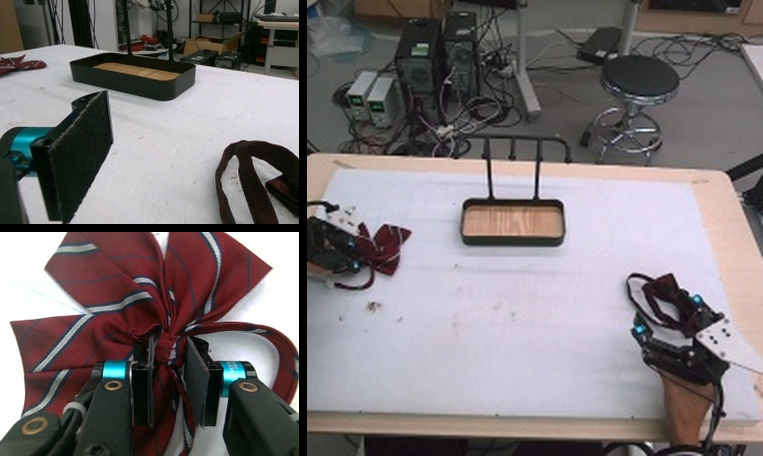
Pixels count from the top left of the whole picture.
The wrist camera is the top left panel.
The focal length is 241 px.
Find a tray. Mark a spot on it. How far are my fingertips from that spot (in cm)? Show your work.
Where the fingertips would meet: at (203, 107), depth ≈ 11.2 cm
Tray: at (133, 86), depth ≈ 34.4 cm
Ahead = object depth − fingertip depth = 34.4 − 11.2 = 23.2 cm
Right of the fingertips ≈ -8.2 cm
Down from the fingertips ≈ -1.6 cm
Total distance = √(ahead² + right² + down²) = √(23.2² + (-8.2)² + (-1.6)²) = 24.7 cm
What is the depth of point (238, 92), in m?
0.360
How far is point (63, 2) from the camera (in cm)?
174.9
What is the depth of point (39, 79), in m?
0.408
